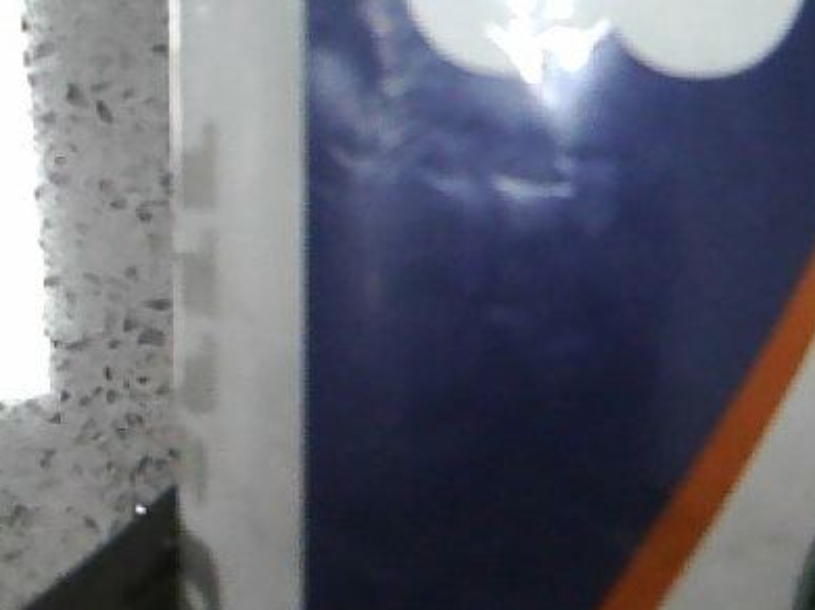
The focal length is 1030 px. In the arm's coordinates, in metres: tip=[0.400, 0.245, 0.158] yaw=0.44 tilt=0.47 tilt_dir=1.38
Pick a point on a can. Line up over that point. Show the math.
Can: pixel (527, 291)
Where the gripper would land: (523, 525)
Offset right in the image ≈ -0.012 m
Offset up in the image ≈ 0.028 m
Image right, in the arm's axes = (cos(yaw), sin(yaw)) = (cos(0.44), sin(0.44)) = (0.905, 0.426)
Image up, in the arm's axes = (-sin(yaw), cos(yaw)) = (-0.426, 0.905)
Move = offset right × image right + offset up × image up = -0.012 × (0.905, 0.426) + 0.028 × (-0.426, 0.905) = (-0.023, 0.020) m
New position = tip + move = (0.400, 0.245) + (-0.023, 0.020) = (0.377, 0.265) m
Distance to move = √((-0.023)² + 0.020²) = 0.030 m
Lined up before the move (within 0.02 m)? 0.030 ≥ 0.02, so no
